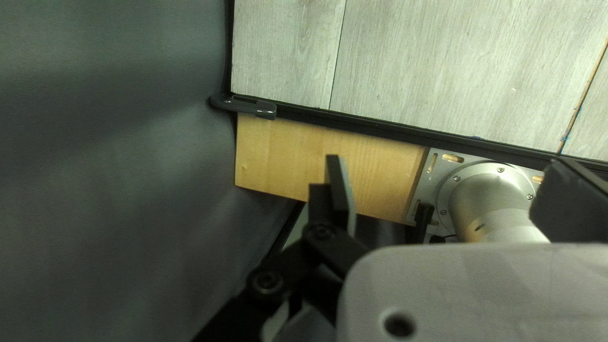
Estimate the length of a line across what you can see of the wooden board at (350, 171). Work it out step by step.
Real span ≈ 29.0 cm
Endpoints: (236, 147), (415, 185)
Span in the image = sqrt((415 - 236)^2 + (185 - 147)^2) = 183 px
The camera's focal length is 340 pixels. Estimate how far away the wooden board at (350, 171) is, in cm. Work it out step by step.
Distance from the camera = focal length * real span / span in the image = 340 * 29.0 / 183 = 53.9 cm
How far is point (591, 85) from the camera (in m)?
0.412
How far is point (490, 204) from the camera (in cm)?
37.6
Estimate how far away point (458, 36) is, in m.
0.429
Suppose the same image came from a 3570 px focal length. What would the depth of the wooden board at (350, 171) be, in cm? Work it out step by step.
Distance from the camera = focal length * real span / span in the image = 3570 * 29.0 / 183 = 565.7 cm
